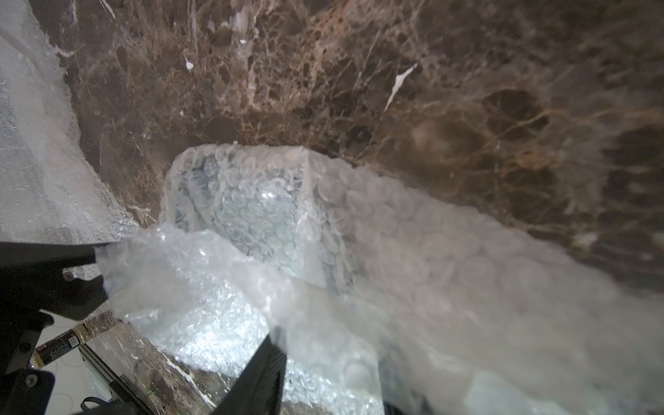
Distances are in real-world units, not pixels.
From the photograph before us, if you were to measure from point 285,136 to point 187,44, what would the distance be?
3.56 inches

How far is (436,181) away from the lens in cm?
9.6

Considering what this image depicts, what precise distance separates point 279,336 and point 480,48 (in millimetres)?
119

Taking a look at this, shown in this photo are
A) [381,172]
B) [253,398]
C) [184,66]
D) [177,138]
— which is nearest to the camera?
[253,398]

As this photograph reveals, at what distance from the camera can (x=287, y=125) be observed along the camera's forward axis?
4.89 inches

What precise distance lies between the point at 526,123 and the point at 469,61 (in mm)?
28

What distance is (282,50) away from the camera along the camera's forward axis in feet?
0.378

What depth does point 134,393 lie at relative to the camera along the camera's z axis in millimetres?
424

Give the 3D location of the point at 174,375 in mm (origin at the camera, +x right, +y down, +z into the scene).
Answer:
(-201, 204, 299)

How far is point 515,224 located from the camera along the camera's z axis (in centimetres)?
8.6

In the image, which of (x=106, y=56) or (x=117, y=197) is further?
(x=117, y=197)

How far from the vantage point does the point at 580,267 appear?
8.0 centimetres

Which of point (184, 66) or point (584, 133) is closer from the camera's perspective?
point (584, 133)

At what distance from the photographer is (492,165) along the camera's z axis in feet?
0.281

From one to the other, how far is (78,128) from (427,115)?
1.175ft

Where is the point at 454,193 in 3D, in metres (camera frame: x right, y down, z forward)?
(0.050, -0.005, 0.094)

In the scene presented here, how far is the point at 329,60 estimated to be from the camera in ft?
0.345
